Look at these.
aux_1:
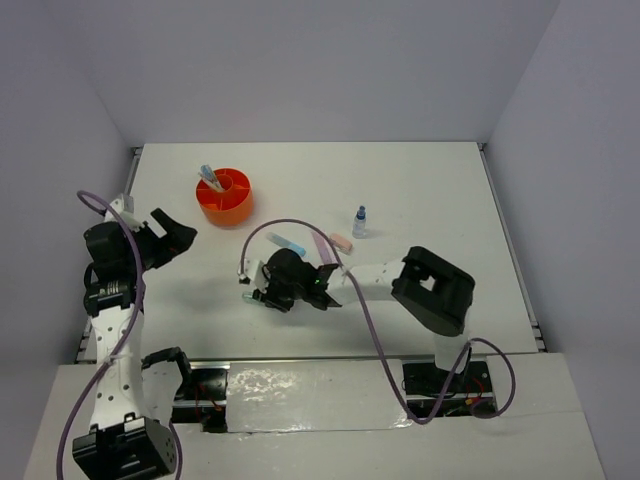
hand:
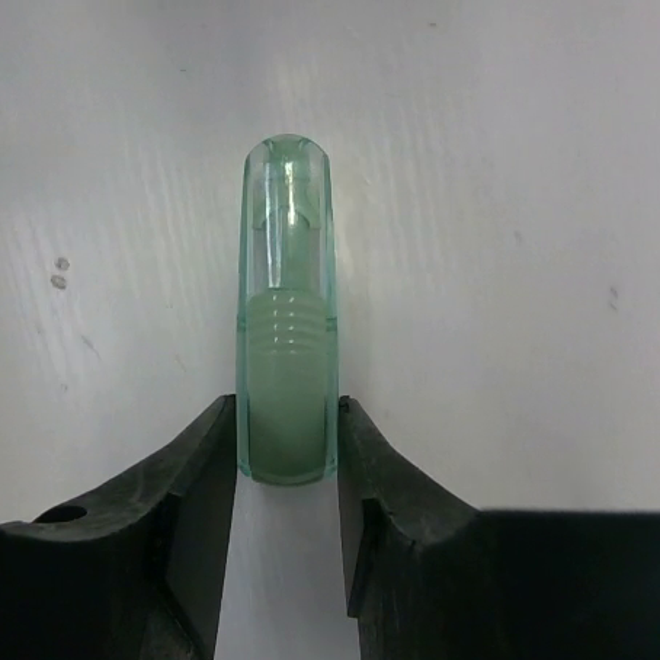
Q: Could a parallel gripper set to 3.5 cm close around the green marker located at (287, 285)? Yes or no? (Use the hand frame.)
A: yes
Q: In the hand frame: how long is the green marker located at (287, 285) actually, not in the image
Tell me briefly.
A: The longest measurement of the green marker located at (287, 285) is around 8.9 cm.
